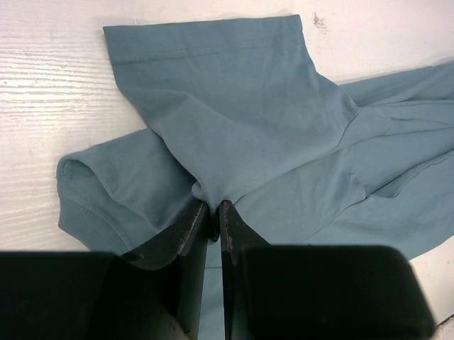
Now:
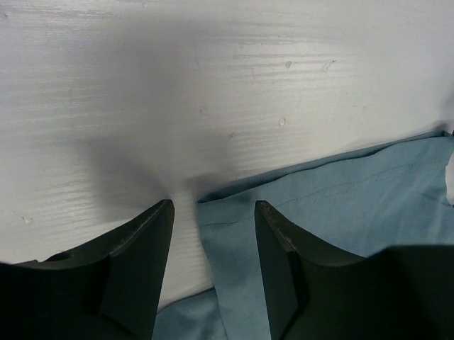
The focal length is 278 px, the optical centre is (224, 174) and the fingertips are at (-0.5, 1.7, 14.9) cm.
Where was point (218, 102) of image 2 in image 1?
out of view
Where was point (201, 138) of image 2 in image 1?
out of view
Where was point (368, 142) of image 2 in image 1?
[237, 16]
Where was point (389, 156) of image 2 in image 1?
[255, 27]
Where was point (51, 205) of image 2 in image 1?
out of view
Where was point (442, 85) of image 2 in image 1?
out of view
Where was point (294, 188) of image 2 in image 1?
[184, 37]
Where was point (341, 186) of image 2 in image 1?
[224, 46]
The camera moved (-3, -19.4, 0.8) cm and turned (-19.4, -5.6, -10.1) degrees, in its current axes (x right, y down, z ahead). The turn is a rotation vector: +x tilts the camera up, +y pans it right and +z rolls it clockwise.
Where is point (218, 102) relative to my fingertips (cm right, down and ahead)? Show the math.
In image 1: out of view, so can't triangulate
Depth by eye ≈ 13.5 cm
Right of the camera = (x − centre x) × depth / focal length = (218 − 224) × 13.5 / 278 = -0.3 cm
Down from the camera = (y − centre y) × depth / focal length = (102 − 174) × 13.5 / 278 = -3.5 cm
From the fingertips = (right, down, depth) − fingertips = (-0.3, -3.5, 13.5) − (-0.5, 1.7, 14.9) = (0.2, -5.2, -1.4) cm
Between the fingers? no
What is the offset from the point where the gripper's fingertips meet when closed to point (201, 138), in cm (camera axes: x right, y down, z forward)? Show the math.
In image 1: out of view, so can't triangulate
Depth by eye ≈ 14.0 cm
Right of the camera = (x − centre x) × depth / focal length = (201 − 224) × 14.0 / 278 = -1.2 cm
Down from the camera = (y − centre y) × depth / focal length = (138 − 174) × 14.0 / 278 = -1.8 cm
From the fingertips = (right, down, depth) − fingertips = (-1.2, -1.8, 14.0) − (-0.5, 1.7, 14.9) = (-0.7, -3.5, -0.9) cm
Between the fingers? no
